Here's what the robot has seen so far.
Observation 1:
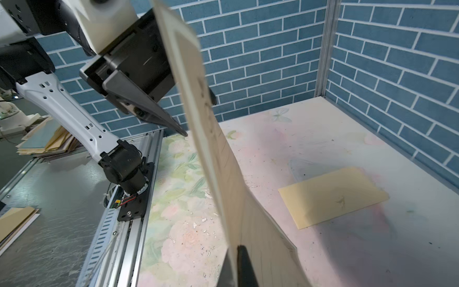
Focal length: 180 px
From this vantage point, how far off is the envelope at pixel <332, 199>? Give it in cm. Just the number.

41.1

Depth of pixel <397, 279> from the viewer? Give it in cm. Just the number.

28.1

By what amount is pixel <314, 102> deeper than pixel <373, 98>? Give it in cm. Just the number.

17.5

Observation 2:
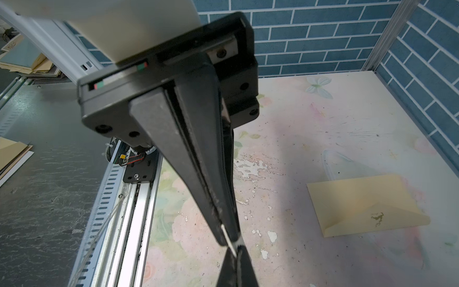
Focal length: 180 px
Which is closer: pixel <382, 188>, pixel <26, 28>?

pixel <26, 28>

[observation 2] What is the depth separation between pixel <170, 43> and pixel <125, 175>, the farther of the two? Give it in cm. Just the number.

32.9

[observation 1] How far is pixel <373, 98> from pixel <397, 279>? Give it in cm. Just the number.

49.7

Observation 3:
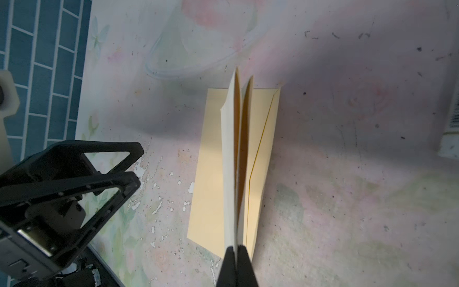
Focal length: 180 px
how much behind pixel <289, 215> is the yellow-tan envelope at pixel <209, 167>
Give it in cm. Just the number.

6.5

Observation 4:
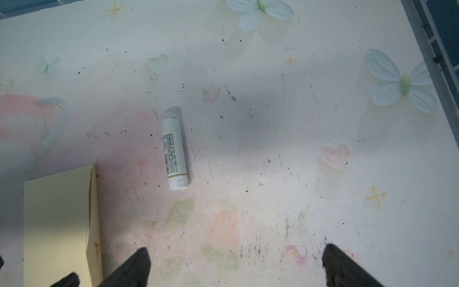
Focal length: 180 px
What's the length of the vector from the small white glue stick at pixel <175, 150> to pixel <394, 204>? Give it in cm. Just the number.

28.6

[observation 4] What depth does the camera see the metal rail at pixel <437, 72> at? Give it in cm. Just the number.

24.9

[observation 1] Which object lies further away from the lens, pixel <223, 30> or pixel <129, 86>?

pixel <223, 30>

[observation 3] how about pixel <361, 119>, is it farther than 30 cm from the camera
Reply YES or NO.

NO

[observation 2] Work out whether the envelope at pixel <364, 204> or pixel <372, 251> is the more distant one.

envelope at pixel <364, 204>

